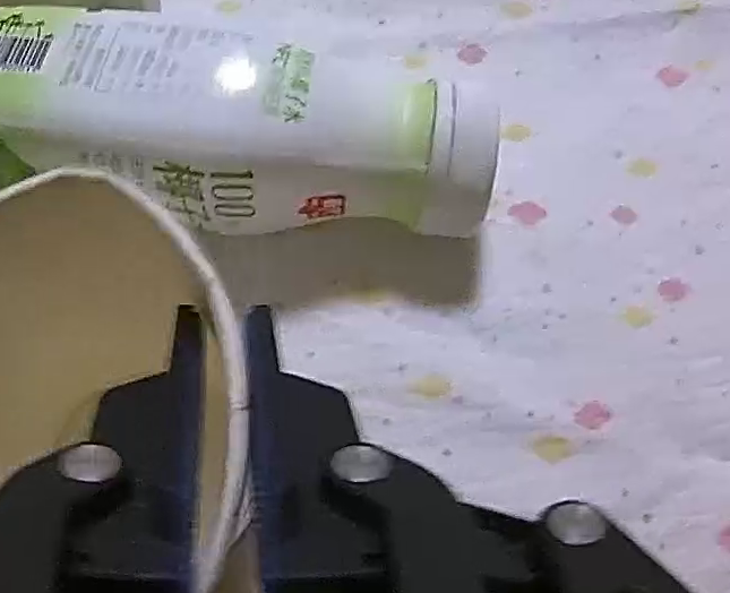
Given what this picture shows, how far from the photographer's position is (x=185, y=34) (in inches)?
6.49

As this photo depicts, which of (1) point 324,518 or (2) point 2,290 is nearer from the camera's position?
(1) point 324,518

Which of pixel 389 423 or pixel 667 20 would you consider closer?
pixel 389 423

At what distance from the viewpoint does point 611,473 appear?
169 millimetres

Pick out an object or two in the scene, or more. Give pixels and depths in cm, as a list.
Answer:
- green-labelled bottle (225, 119): 15.8 cm

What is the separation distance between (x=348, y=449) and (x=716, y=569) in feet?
0.433

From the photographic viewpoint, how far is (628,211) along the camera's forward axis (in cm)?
19.6

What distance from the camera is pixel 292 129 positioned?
16.1 cm

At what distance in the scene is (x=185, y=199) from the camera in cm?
17.0

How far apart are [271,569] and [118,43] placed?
0.465 ft

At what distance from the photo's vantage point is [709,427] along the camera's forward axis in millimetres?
172

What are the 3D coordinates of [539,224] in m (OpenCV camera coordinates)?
(0.051, -0.019, 0.196)

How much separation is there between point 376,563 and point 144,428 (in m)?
0.035

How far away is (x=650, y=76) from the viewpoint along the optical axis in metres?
0.212

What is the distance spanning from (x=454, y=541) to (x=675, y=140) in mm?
174

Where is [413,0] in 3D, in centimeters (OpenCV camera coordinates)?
(2.0, -10.2, 22.9)

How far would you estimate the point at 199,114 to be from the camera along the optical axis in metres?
0.158

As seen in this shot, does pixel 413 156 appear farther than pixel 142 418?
Yes
